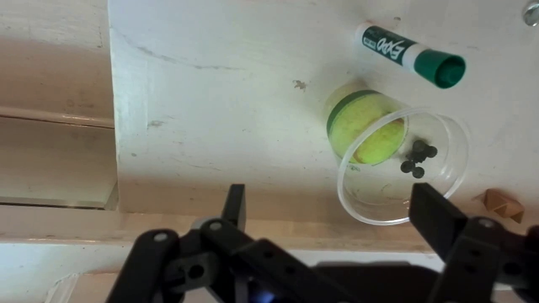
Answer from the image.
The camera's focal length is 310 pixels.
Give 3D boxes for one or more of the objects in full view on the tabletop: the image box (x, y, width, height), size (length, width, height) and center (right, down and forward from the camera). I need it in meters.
1. green expo marker: [355, 22, 110, 66]; [0.019, 0.015, 0.120]; [0.086, -0.072, 0.212] m

